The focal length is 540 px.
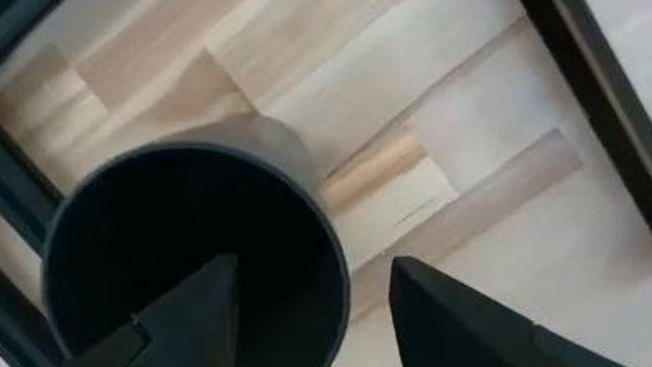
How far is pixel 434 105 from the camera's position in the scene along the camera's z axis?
260 mm

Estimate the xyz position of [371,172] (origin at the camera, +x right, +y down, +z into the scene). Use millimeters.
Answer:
(21, -5, 265)

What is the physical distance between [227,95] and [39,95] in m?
0.097

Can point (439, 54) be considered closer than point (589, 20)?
No

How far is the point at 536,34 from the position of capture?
0.834 ft

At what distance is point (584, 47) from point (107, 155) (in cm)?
21.9

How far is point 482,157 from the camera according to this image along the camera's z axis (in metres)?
0.264

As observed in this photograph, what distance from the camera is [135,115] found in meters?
0.261

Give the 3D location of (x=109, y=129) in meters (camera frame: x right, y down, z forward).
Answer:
(-0.109, -0.027, 0.262)

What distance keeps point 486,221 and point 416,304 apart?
18.7cm

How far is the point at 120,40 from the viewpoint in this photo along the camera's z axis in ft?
0.834

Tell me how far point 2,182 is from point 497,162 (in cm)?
24.0

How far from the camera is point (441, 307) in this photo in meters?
0.083

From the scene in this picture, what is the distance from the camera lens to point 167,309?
0.077 meters

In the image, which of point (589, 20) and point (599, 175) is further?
point (599, 175)

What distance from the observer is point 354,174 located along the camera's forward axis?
26.6cm

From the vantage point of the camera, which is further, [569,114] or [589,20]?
[569,114]

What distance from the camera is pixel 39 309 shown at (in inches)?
10.98

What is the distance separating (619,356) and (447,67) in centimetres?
16.6

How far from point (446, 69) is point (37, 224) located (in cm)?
21.1

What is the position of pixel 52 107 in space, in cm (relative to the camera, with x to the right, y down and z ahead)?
(-13.9, -3.9, 26.0)
